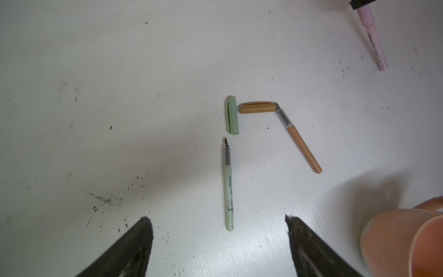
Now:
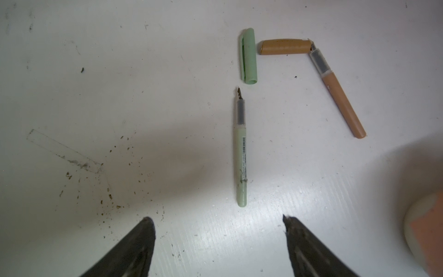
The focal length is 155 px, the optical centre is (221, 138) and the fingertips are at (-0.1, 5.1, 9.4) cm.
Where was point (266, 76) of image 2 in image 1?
[245, 128]
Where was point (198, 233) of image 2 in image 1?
[195, 254]
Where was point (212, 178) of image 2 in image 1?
[206, 208]
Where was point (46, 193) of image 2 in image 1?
[76, 224]
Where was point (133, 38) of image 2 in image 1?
[149, 104]
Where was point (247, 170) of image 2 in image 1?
[233, 200]
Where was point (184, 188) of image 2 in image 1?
[185, 216]
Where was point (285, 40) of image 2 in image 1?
[258, 103]
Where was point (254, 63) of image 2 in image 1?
[236, 120]
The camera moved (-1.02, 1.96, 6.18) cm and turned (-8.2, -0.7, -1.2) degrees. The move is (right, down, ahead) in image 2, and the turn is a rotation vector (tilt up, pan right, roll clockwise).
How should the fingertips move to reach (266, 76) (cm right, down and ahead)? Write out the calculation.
In image 1: (245, 128)
Lens distortion: small, but non-square pixels can throw off triangulation
Depth by eye ≈ 18.5 cm
Right of the camera ≈ 5.4 cm
Down from the camera ≈ -6.9 cm
Offset = (right, down, depth) - fingertips = (5.4, -6.9, 18.5) - (-0.1, 5.1, 9.4) = (5.5, -12.0, 9.1) cm
Would closing now pinch that exact spot? no
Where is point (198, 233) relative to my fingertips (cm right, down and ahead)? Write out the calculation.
In image 1: (195, 254)
Lens distortion: small, but non-square pixels can throw off triangulation
Depth by eye ≈ 17.1 cm
Right of the camera ≈ -2.5 cm
Down from the camera ≈ 9.8 cm
Offset = (right, down, depth) - fingertips = (-2.5, 9.8, 17.1) - (-0.1, 5.1, 9.4) = (-2.4, 4.7, 7.7) cm
Would closing now pinch that exact spot? no
